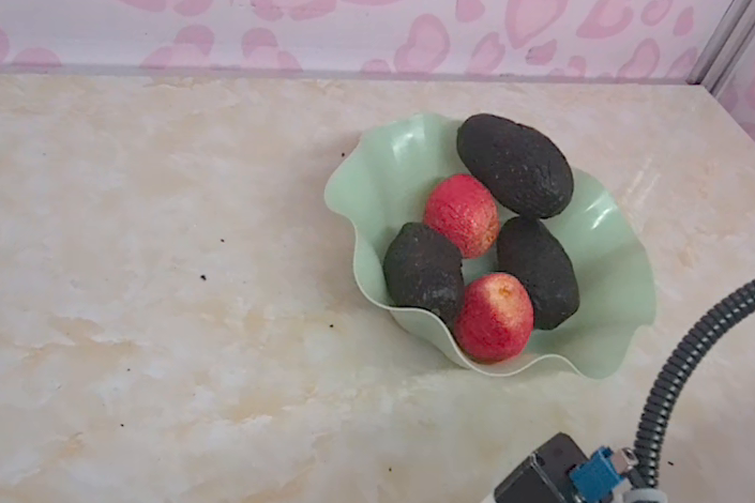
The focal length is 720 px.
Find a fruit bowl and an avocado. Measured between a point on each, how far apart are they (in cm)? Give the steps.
Fruit bowl: at (383, 180), depth ≈ 48.6 cm
Avocado: at (512, 157), depth ≈ 50.8 cm
Gap in the image plane ≈ 9.1 cm
Depth gap = 50.8 - 48.6 = 2.2 cm
Straight-line distance = √(gap in the image plane² + depth gap²) = √(9.1² + 2.2²) = 9.4 cm
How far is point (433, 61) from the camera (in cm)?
71.9
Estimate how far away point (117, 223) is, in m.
0.458
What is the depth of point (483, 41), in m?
0.727
